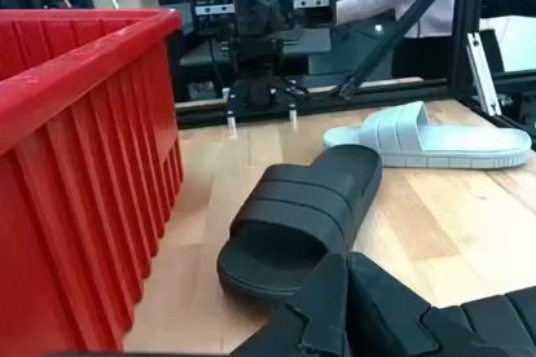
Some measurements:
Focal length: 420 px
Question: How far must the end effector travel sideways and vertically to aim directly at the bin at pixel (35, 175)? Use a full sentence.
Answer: The in-plane displacement between the gripper axis and the bin amounts to 13 centimetres left and 0 centimetres up.

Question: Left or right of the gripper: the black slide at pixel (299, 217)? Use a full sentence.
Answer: To reach the black slide at pixel (299, 217), the hand has to go left.

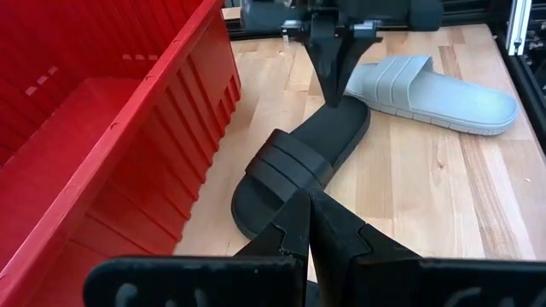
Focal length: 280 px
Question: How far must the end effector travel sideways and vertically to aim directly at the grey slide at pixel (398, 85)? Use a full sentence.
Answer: The in-plane displacement between the gripper axis and the grey slide at pixel (398, 85) amounts to 17 centimetres right and 1 centimetre up.

